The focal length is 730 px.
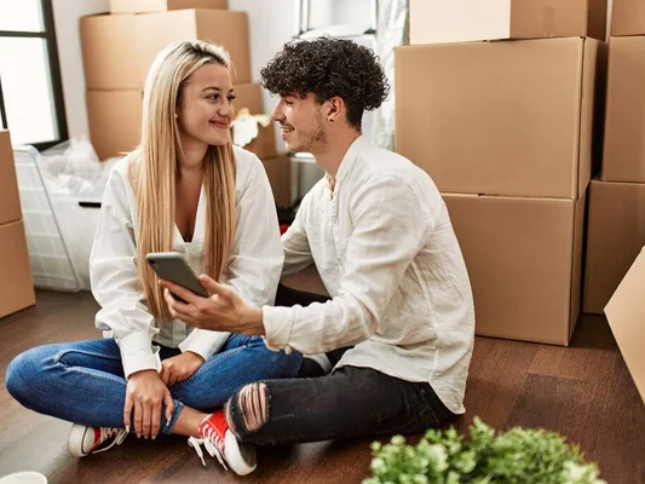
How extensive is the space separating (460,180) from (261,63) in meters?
1.71

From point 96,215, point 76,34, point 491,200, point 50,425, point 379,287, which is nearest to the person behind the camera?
point 379,287

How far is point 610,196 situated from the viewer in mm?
2192

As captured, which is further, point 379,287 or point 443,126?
point 443,126

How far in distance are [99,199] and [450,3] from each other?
1.47 metres

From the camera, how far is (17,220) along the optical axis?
2.53 meters

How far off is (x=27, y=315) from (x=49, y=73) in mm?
1320

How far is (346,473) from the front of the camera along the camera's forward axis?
1.45 m

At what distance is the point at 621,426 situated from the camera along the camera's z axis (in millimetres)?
1594

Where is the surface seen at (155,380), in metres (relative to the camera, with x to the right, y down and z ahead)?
(-0.35, 0.29, 1.51)

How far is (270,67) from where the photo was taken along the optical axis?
5.05 ft

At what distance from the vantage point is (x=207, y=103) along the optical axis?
162cm

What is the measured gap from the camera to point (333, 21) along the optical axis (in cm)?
329

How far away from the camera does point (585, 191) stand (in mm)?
2173

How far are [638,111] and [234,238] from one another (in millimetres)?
1242

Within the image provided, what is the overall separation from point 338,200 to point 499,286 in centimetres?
78

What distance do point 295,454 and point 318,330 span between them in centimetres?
35

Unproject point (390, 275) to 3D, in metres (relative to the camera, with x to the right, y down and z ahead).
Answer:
(0.13, 0.06, 1.38)

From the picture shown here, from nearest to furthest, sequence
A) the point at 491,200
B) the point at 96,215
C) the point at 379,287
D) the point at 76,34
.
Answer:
the point at 379,287, the point at 491,200, the point at 96,215, the point at 76,34

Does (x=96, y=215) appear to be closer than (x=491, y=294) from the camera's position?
No

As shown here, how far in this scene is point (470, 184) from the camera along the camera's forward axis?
2.10 meters

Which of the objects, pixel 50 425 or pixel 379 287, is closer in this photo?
pixel 379 287

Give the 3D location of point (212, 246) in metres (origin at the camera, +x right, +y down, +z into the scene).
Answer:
(-0.25, 0.01, 1.66)
